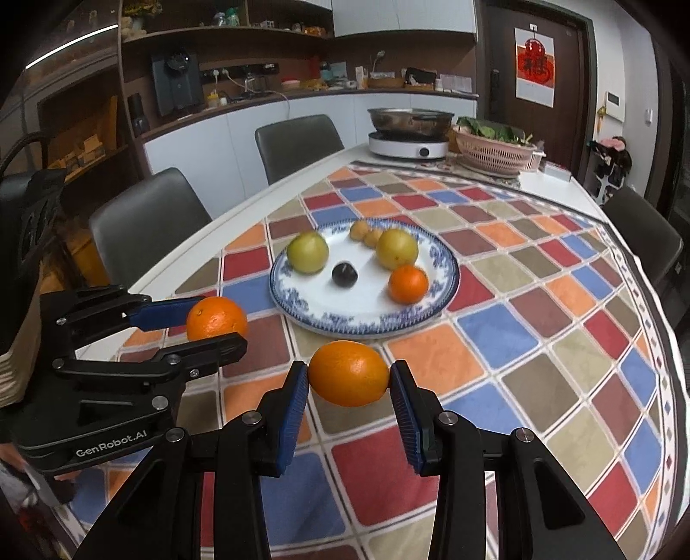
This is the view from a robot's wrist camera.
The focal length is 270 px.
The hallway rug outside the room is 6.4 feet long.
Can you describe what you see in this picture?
Two black grippers hold orange fruits near a blue-and-white plate of fruit on a table with a colorful checkered covering, with chairs, cabinets and a door behind it.

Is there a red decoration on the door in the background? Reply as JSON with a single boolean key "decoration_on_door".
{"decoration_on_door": true}

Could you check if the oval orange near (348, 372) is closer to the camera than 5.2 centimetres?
no

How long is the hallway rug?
The hallway rug is 6.4 feet long.

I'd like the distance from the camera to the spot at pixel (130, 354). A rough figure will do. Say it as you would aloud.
twenty-four centimetres

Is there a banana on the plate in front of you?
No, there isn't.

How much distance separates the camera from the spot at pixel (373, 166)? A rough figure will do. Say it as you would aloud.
sixty-four centimetres

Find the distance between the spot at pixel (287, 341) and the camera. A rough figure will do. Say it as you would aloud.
twenty-five centimetres

